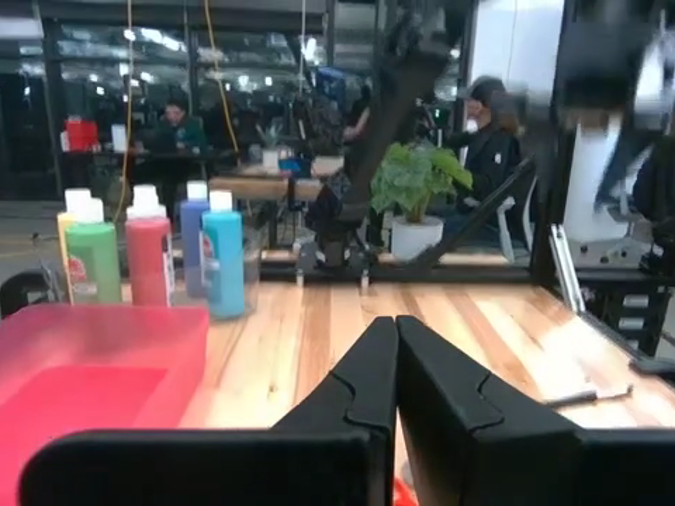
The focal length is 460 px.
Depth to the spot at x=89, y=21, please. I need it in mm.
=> It's about 4026 mm away.
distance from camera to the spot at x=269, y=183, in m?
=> I'd say 2.074 m.
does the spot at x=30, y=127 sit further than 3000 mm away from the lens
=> yep
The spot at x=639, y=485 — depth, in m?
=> Looks like 0.035 m.
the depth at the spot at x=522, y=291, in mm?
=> It's about 757 mm away.
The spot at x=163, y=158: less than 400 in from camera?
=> yep
